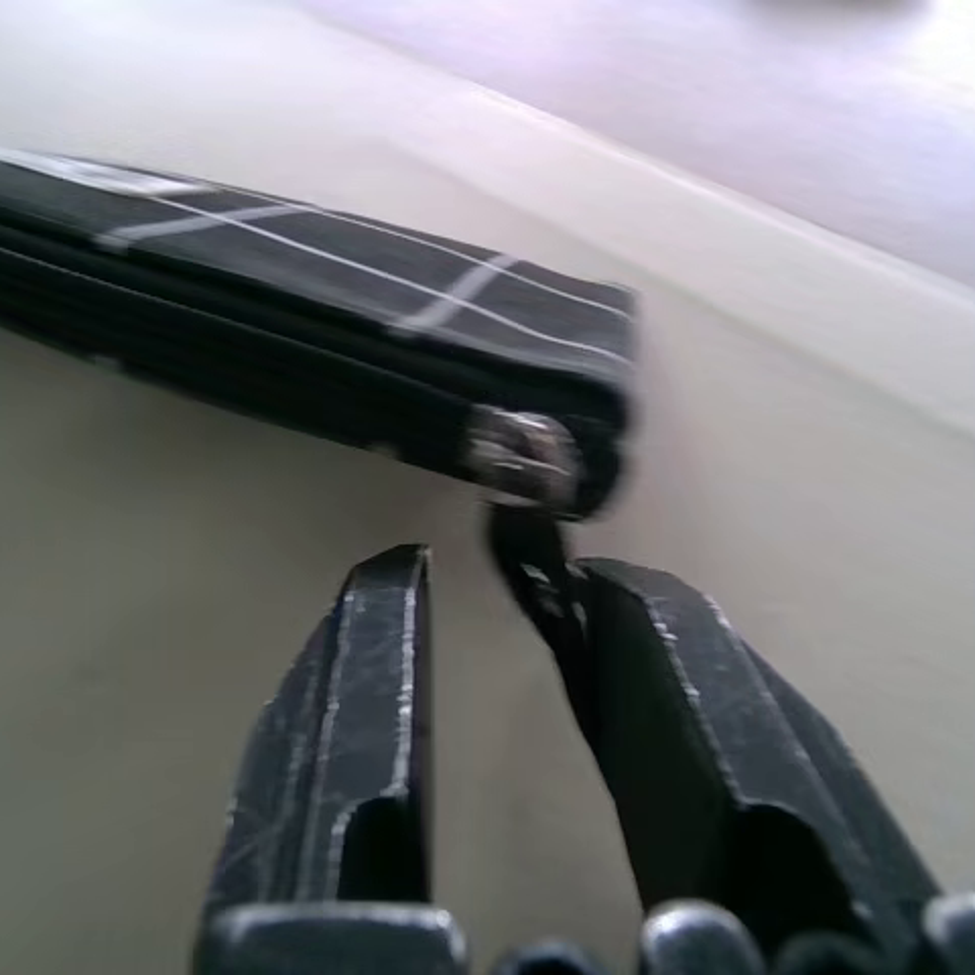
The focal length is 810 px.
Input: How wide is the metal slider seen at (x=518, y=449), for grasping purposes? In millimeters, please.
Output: About 13 millimeters.
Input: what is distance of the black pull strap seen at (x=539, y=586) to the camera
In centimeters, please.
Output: About 9.5 centimeters.
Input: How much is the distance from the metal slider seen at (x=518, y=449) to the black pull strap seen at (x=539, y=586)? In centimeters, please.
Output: About 1.7 centimeters.
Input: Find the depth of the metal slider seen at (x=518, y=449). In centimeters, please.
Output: About 9.0 centimeters.
